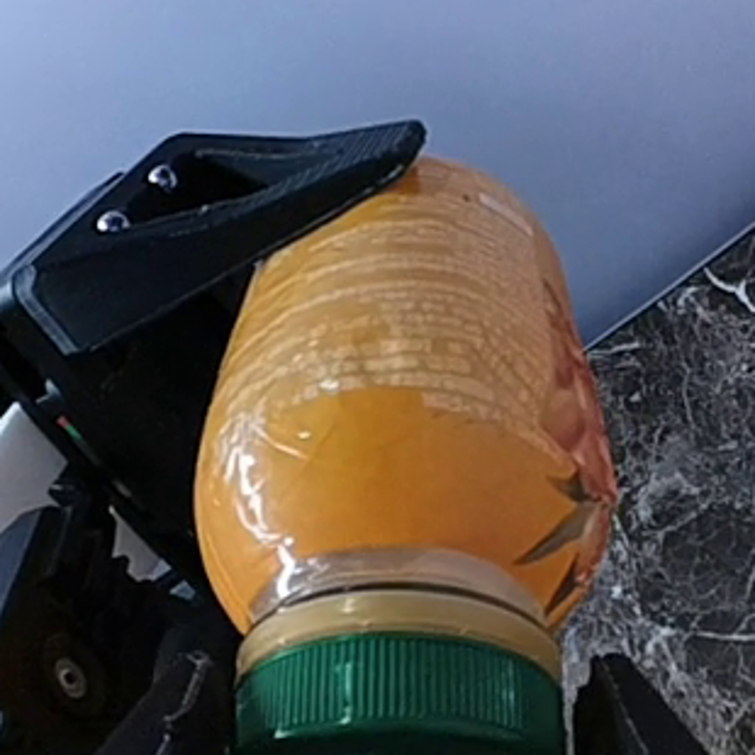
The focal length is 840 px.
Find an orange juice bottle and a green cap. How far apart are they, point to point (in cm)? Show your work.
Orange juice bottle: at (405, 476), depth: about 9.9 cm
Green cap: at (378, 744), depth: about 7.6 cm
Difference across the image: about 2.4 cm
Depth difference = 9.9 - 7.6 = 2.3 cm
Total distance = sqrt(difference across the image^2 + depth difference^2) = sqrt(2.4^2 + 2.3^2) = 3.3 cm
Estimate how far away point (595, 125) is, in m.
0.556
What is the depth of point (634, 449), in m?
0.505
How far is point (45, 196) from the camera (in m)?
0.508
